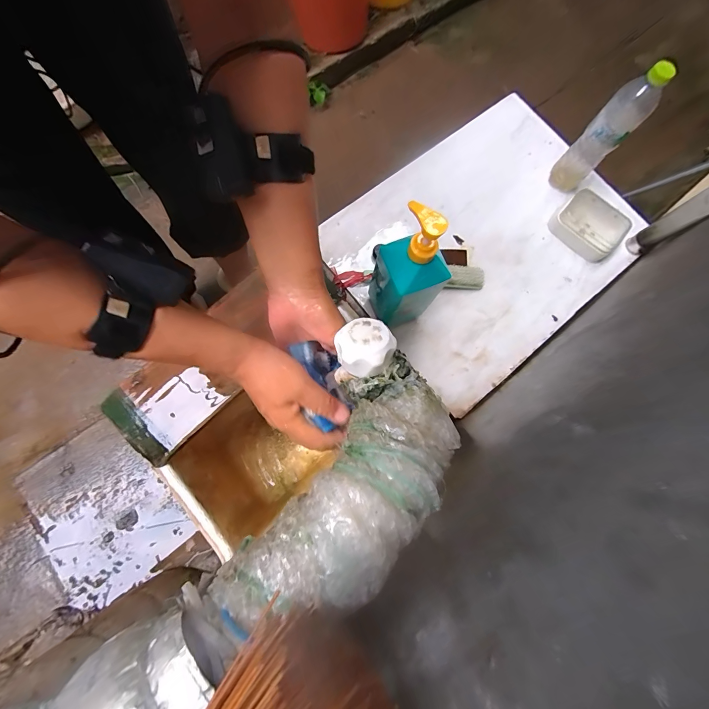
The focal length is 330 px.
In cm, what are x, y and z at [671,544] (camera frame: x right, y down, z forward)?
(12.1, 7.2, 12.7)

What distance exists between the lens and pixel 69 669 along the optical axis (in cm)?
49.5

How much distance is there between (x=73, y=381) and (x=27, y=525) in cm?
43.5

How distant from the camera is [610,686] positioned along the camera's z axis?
104mm

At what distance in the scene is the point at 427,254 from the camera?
0.412 m

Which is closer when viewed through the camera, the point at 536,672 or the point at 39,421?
the point at 536,672

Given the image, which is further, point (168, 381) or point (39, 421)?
point (39, 421)

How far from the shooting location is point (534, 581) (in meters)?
0.159

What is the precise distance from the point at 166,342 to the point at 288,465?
0.524 metres

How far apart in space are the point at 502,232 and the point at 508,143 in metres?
0.228

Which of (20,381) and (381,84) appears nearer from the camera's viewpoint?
(20,381)

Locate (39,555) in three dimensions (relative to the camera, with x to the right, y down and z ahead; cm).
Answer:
(-80.7, 51.5, 85.8)

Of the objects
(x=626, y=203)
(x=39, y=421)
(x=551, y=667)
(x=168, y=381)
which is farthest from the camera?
(x=39, y=421)

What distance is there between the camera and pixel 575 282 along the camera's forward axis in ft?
2.207

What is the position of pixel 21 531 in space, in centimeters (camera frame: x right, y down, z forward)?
(-87.8, 46.6, 88.1)

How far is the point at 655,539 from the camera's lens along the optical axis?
133 millimetres

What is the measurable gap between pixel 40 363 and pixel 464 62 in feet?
6.404

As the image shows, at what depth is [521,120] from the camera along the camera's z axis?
2.465ft

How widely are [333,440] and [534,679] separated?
24.4cm

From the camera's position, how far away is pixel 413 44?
4.234 ft

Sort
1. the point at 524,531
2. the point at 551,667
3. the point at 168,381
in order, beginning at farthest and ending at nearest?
the point at 168,381 > the point at 524,531 > the point at 551,667

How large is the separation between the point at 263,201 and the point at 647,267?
768 millimetres

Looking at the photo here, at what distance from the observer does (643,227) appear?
0.707 meters
